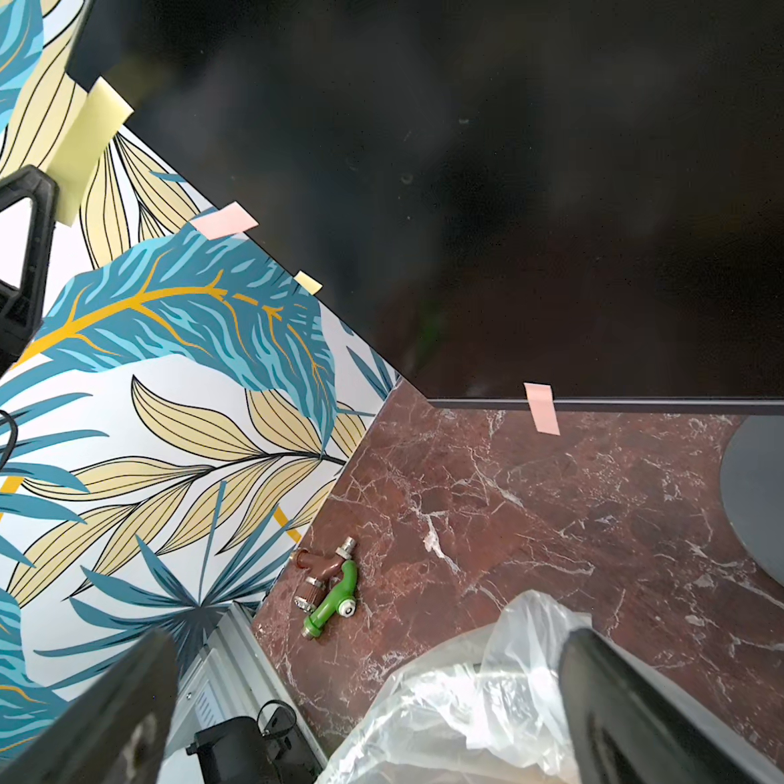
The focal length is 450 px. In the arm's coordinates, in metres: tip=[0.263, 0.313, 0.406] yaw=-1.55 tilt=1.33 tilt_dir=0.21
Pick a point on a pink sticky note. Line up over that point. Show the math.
Pink sticky note: pixel (539, 391)
Going straight down, the gripper lands: below the picture
Offset right in the picture ≈ 0.023 m
Offset up in the picture ≈ 0.225 m
Picture right, in the arm's axes = (cos(yaw), sin(yaw)) = (cos(-1.55), sin(-1.55)) = (0.021, -1.000)
Picture up, in the arm's axes = (-sin(yaw), cos(yaw)) = (1.000, 0.021)
Move = offset right × picture right + offset up × picture up = 0.023 × (0.021, -1.000) + 0.225 × (1.000, 0.021) = (0.225, -0.018) m
Goal = tip + move = (0.263, 0.313) + (0.225, -0.018) = (0.488, 0.295) m
Distance to move = √(0.225² + (-0.018)²) = 0.226 m
Lined up before the move (within 0.02 m)? 0.226 ≥ 0.02, so no
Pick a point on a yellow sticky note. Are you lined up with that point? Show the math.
Yellow sticky note: pixel (103, 115)
Going straight down, the gripper lands: below the picture
Offset right in the picture ≈ -0.100 m
Offset up in the picture ≈ 0.246 m
Picture right, in the arm's axes = (cos(yaw), sin(yaw)) = (cos(-1.55), sin(-1.55)) = (0.021, -1.000)
Picture up, in the arm's axes = (-sin(yaw), cos(yaw)) = (1.000, 0.021)
Move = offset right × picture right + offset up × picture up = -0.100 × (0.021, -1.000) + 0.246 × (1.000, 0.021) = (0.244, 0.105) m
Goal = tip + move = (0.263, 0.313) + (0.244, 0.105) = (0.507, 0.418) m
Distance to move = √(0.244² + 0.105²) = 0.266 m
Lined up (within 0.02 m)? 0.266 ≥ 0.02, so no
